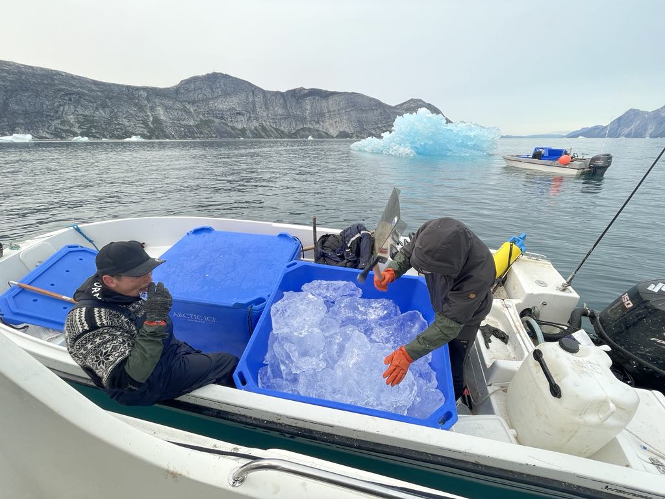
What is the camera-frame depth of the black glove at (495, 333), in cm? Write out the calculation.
Edge pixels: (483, 341), (508, 335)
Actual size across the view ≈ 27.4 cm
Apparent size = √((508 − 483)² + (341 − 335)²) = 26 px
Focal length ≈ 280 px
Distance from the camera = focal length × actual size ÷ apparent size = 280 × 27.4 ÷ 26 = 295.1 cm
